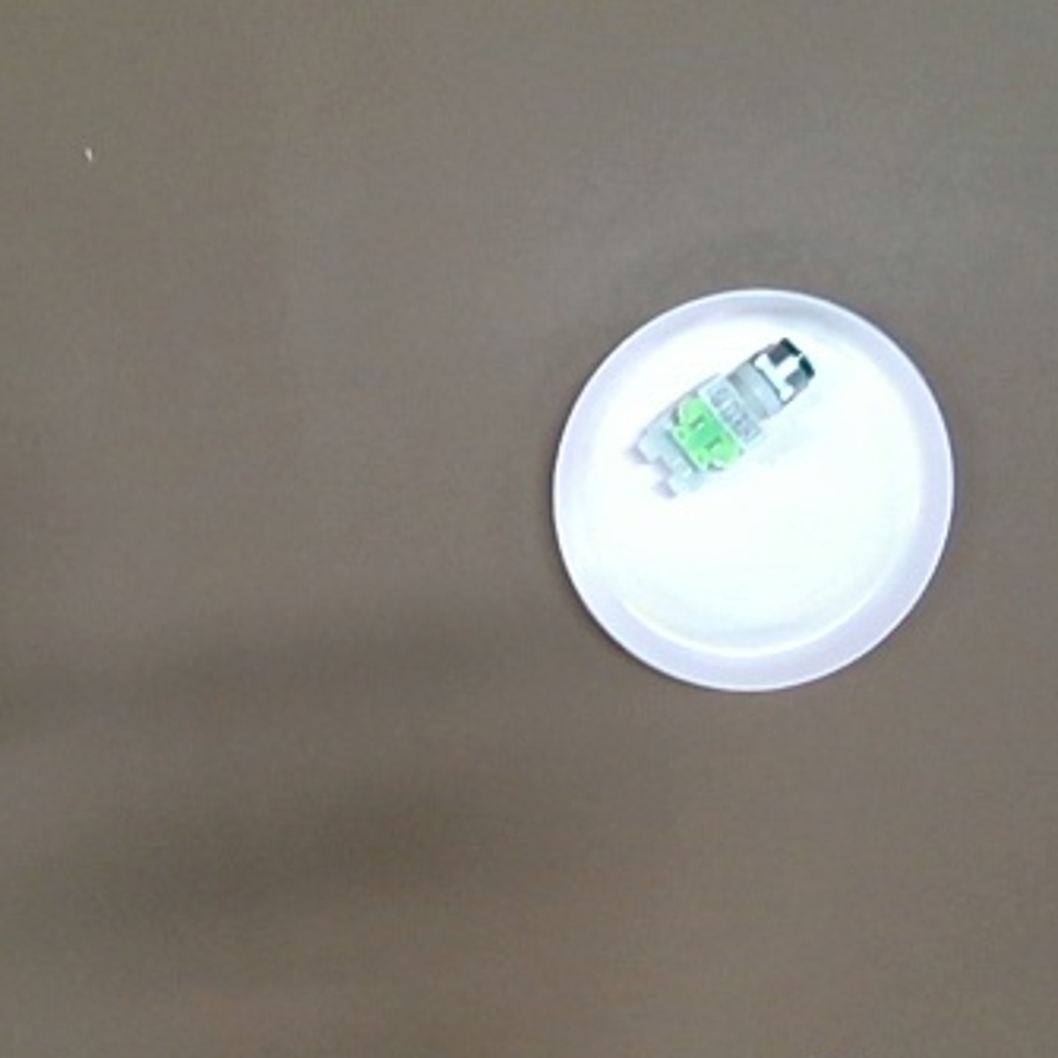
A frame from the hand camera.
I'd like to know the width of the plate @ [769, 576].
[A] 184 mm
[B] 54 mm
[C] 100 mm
A

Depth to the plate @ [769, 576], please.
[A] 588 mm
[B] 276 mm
A

